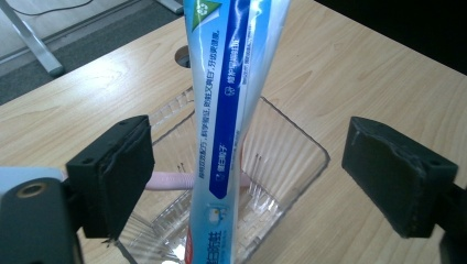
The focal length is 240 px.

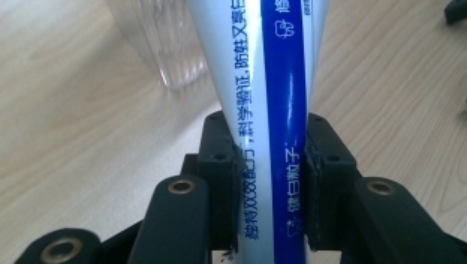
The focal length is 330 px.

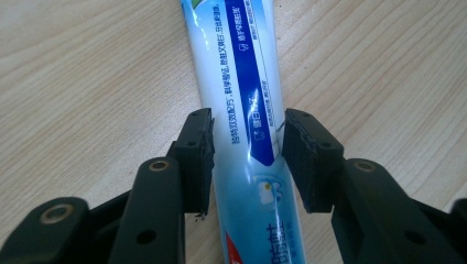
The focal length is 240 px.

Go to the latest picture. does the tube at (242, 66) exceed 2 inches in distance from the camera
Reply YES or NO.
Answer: YES.
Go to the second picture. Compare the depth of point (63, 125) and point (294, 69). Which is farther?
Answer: Point (63, 125).
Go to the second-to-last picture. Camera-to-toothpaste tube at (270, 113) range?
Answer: ~3.4 inches.
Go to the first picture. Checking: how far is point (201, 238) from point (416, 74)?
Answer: ~14.0 inches.
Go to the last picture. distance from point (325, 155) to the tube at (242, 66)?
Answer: ~2.2 inches.
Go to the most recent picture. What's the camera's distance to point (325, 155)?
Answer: ~2.9 inches.
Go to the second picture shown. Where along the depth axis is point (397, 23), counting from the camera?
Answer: ~10.7 inches.
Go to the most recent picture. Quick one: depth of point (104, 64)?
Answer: ~5.6 inches.
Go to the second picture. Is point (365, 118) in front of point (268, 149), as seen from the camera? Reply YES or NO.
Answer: NO.
